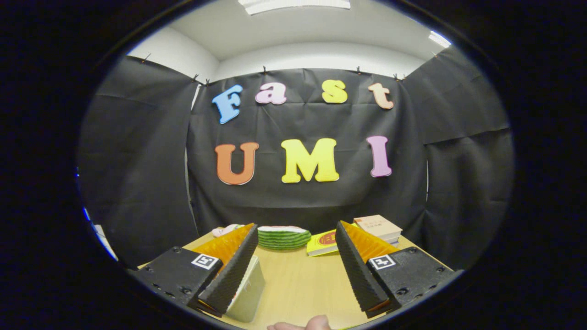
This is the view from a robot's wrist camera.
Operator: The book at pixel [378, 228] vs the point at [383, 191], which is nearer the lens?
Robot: book at pixel [378, 228]
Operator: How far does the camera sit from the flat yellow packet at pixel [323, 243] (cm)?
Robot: 59.7
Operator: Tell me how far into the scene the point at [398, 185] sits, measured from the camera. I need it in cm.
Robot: 84.2
